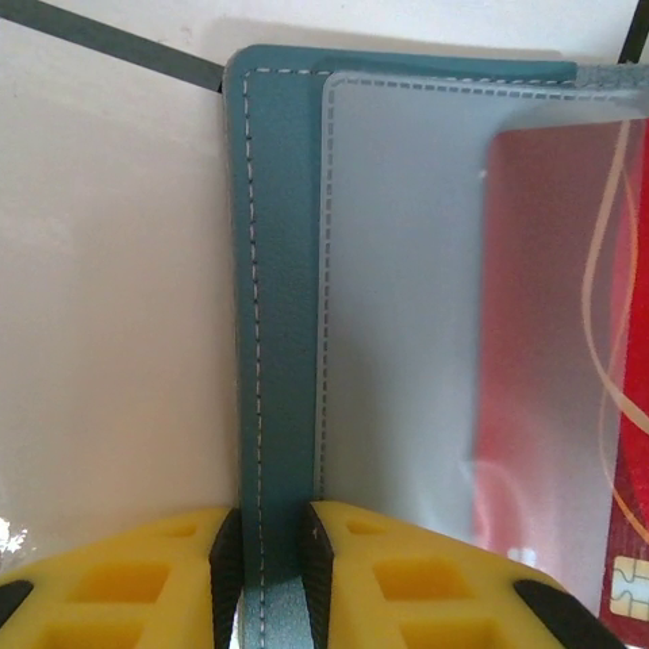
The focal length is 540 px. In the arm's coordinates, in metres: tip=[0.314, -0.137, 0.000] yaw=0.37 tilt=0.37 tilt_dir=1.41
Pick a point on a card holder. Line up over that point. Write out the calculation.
Card holder: at (275, 271)
Spot straight below the gripper: (271, 522)
Error right in the image ~ 0.000 m
Error up in the image ~ 0.044 m
Image right, in the arm's axes = (cos(yaw), sin(yaw)) = (cos(0.37), sin(0.37)) = (0.932, 0.362)
Image up, in the arm's axes = (-sin(yaw), cos(yaw)) = (-0.362, 0.932)
Move = error right * image right + error up * image up = 0.000 * (0.932, 0.362) + 0.044 * (-0.362, 0.932) = (-0.016, 0.041) m
Goal = tip + move = (0.314, -0.137) + (-0.016, 0.041) = (0.298, -0.096) m
Length of the move = sqrt((-0.016)**2 + 0.041**2) = 0.044 m
Lined up to begin with (within 0.02 m)? 0.044 >= 0.02, so no
